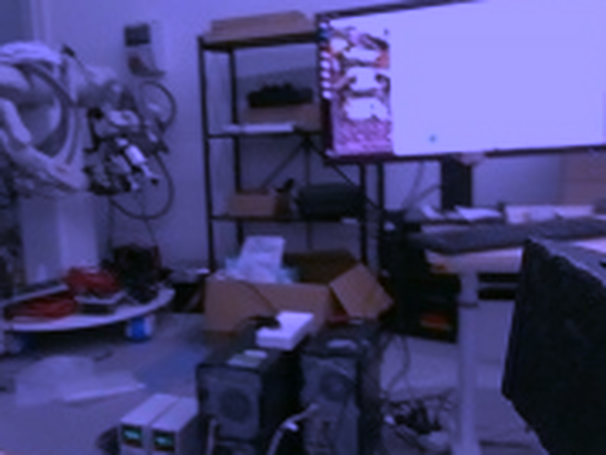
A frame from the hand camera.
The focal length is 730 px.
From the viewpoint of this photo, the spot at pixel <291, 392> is 1.82 meters away.
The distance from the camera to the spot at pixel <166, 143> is 3.53 meters.
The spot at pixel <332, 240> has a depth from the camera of 3.31 meters.
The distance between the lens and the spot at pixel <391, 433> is 2.14 meters.
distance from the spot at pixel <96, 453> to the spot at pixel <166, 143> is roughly 1.85 meters
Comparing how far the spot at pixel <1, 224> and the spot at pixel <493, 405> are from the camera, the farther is the spot at pixel <1, 224>.
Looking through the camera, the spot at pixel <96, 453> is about 2.02 meters away.
